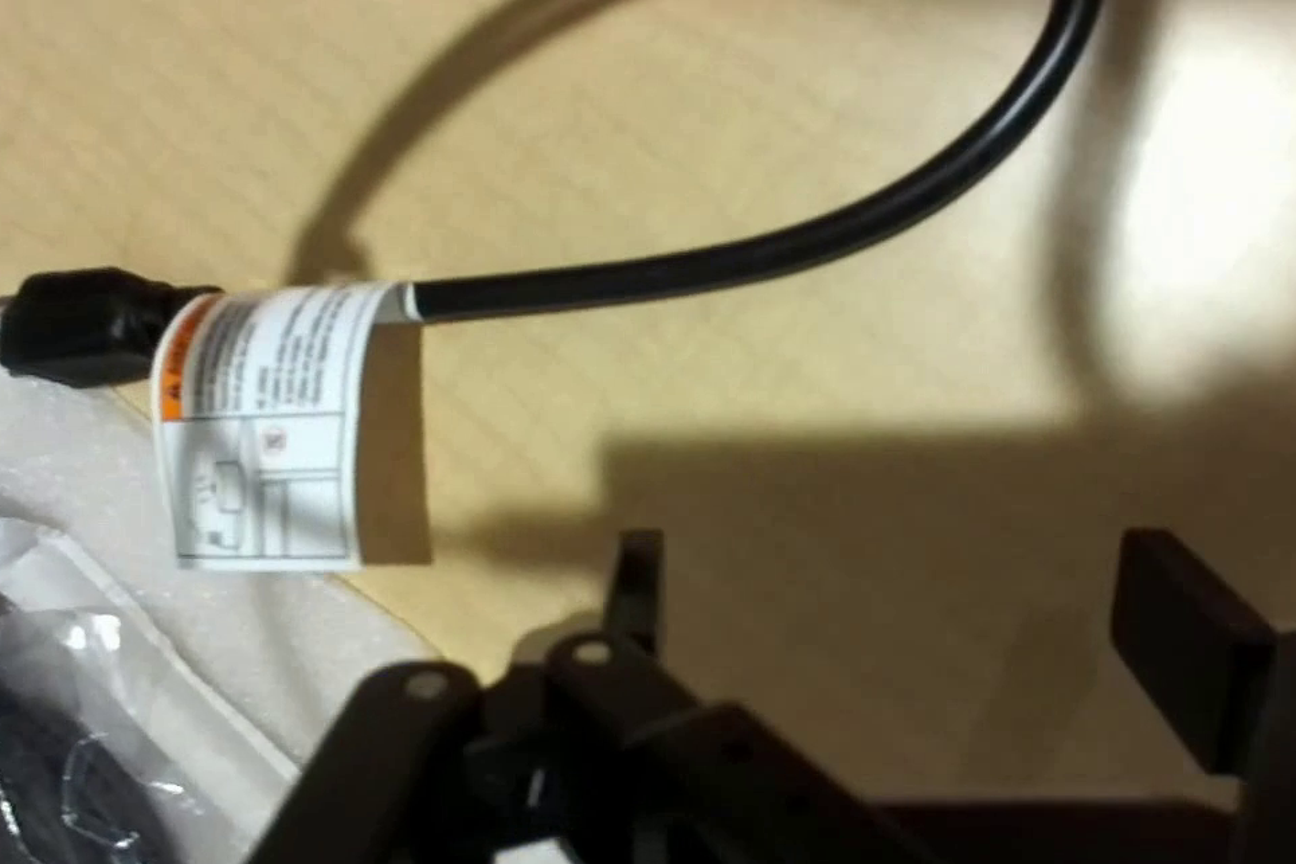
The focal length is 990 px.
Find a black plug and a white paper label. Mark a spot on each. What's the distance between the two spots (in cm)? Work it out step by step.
Black plug: at (86, 317), depth ≈ 21.3 cm
White paper label: at (259, 358), depth ≈ 18.8 cm
Difference in the image plane ≈ 5.0 cm
Depth difference = 21.3 - 18.8 = 2.5 cm
Distance = sqrt(difference in the image plane^2 + depth difference^2) = sqrt(5.0^2 + 2.5^2) = 5.6 cm
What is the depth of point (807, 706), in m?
0.193
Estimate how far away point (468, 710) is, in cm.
11.0
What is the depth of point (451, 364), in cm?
20.7
